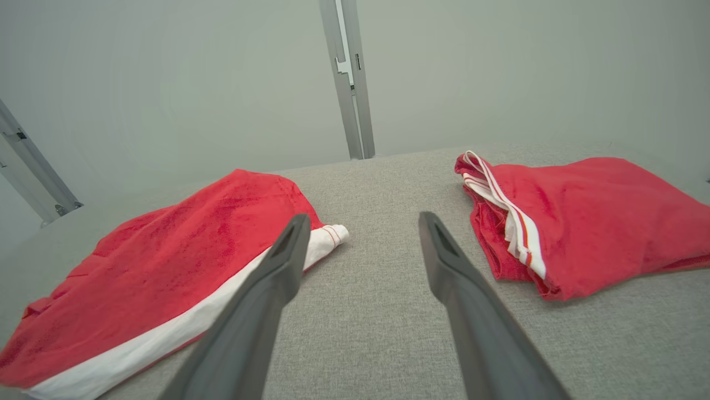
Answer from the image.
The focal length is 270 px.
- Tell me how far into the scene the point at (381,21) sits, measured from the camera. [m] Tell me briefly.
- Seen from the camera, the point at (381,21) lies at a depth of 0.614 m.
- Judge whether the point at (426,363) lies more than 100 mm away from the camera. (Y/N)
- Y
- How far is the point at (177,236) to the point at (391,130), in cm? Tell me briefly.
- Measured point to point, the point at (177,236) and the point at (391,130) are 61.0 cm apart.
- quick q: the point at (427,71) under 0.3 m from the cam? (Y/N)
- N
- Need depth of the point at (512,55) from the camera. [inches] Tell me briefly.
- The point at (512,55) has a depth from the camera of 24.9 in.
